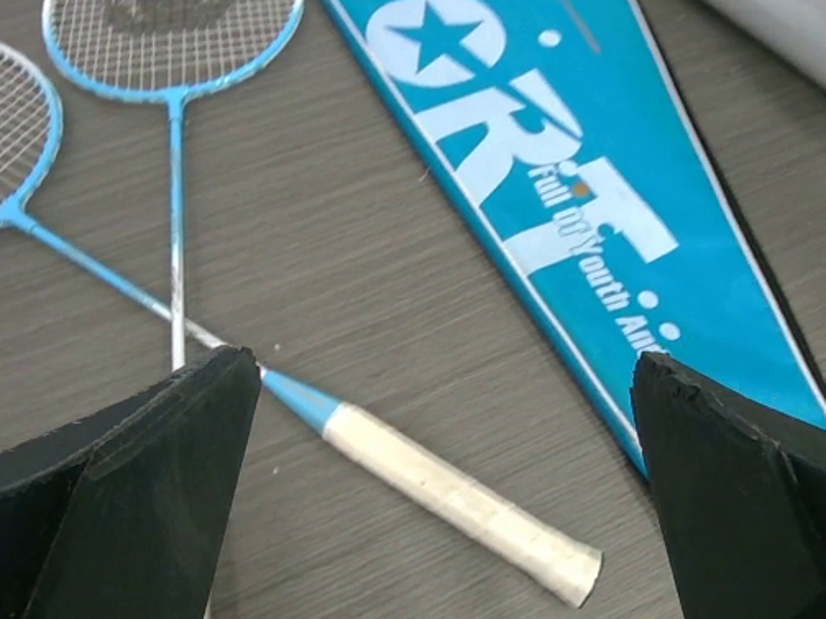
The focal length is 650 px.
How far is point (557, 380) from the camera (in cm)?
38.5
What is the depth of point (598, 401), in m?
0.37
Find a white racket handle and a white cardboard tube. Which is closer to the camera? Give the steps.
White racket handle: pixel (564, 563), depth ≈ 31.9 cm
White cardboard tube: pixel (793, 2), depth ≈ 45.4 cm
Comparison: 31.9 < 45.4
Answer: white racket handle
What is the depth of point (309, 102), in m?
0.47
